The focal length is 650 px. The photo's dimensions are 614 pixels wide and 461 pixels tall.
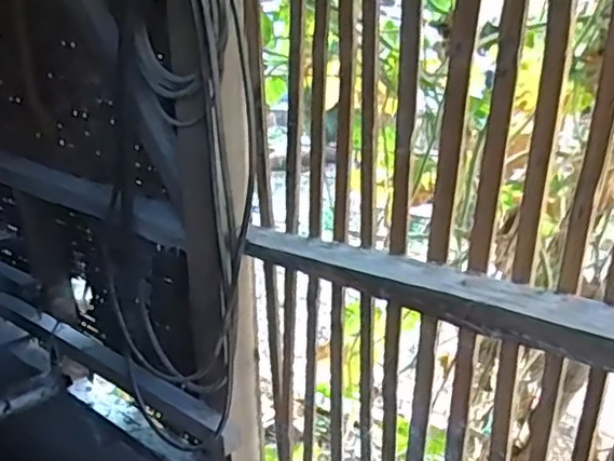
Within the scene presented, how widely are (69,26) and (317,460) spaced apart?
965 millimetres

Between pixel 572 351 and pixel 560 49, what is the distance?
1.129 feet

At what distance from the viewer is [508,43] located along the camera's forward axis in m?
0.837

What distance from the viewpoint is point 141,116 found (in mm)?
1127

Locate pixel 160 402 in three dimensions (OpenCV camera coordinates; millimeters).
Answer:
(-302, 352, 1288)

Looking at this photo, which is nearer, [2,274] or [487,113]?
[487,113]

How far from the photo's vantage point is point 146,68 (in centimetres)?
103.2

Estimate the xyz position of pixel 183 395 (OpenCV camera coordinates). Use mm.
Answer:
(-247, 331, 1263)

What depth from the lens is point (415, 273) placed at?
0.919m

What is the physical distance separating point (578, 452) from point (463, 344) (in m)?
0.207

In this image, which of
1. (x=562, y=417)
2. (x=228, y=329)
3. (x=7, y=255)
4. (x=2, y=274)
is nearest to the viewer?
(x=562, y=417)

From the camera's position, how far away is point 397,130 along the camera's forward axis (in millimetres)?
951

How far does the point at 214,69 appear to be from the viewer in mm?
957

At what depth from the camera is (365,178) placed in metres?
1.000

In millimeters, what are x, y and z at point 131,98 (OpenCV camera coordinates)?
(-301, -221, 1117)

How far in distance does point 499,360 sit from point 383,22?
0.486 meters

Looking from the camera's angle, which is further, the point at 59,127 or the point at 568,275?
the point at 59,127

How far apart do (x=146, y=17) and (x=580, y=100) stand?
632 mm

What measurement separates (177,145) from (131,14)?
0.693 ft

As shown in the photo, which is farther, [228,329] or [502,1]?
[228,329]

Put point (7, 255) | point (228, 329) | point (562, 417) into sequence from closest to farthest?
point (562, 417) → point (228, 329) → point (7, 255)

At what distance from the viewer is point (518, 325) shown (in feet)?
2.692

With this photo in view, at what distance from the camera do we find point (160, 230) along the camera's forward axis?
123.9 centimetres
